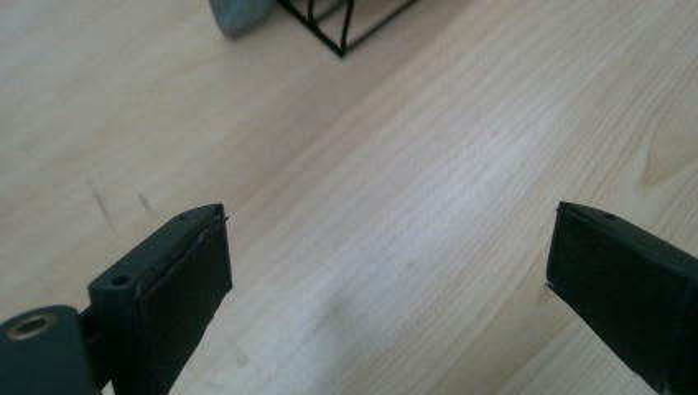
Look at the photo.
From where this photo was taken, how far away is the surface at <259, 357> in cm?
Answer: 15.8
please estimate depth for the surface at <38, 204>
(Unit: cm)
Answer: 20.5
what's the real distance the surface at <451, 376> to the surface at <69, 237>
(Unit: cm)
Answer: 20.7
